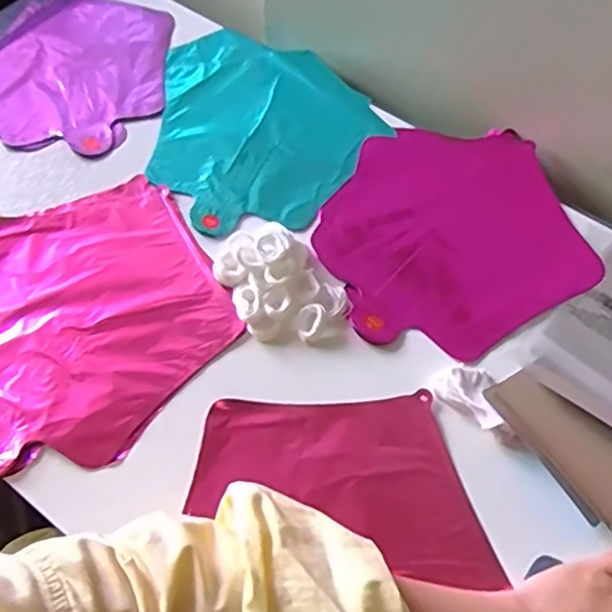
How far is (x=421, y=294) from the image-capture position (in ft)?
1.746

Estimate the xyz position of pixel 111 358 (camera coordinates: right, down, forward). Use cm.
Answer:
(-15.2, 4.1, 48.5)

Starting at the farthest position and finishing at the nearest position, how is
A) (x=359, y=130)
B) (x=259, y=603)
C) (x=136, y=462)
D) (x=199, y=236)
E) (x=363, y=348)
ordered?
(x=359, y=130)
(x=199, y=236)
(x=363, y=348)
(x=136, y=462)
(x=259, y=603)

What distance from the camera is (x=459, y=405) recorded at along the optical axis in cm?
48.0

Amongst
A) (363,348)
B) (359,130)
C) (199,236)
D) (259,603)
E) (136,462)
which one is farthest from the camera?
(359,130)

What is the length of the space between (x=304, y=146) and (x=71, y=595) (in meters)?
0.457

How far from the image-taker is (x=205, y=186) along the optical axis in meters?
0.579

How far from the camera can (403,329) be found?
51.8 cm

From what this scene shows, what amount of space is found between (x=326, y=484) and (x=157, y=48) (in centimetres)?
50.1

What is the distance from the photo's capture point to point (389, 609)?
314mm

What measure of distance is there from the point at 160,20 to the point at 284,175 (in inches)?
10.50

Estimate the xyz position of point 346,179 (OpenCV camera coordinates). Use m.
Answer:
(0.038, -0.120, 0.594)

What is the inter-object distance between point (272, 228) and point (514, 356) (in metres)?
0.222

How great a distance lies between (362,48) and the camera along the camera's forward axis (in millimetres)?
745

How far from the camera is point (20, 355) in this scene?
1.587ft

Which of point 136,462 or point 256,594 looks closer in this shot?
point 256,594

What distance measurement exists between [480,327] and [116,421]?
0.975ft

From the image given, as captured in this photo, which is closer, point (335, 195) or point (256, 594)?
point (256, 594)

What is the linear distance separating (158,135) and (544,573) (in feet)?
1.623

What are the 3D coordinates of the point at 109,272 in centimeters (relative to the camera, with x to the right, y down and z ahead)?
(-16.7, -2.8, 52.6)

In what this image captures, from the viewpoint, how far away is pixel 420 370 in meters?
0.496

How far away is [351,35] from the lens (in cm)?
73.2

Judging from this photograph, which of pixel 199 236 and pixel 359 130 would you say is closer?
pixel 199 236
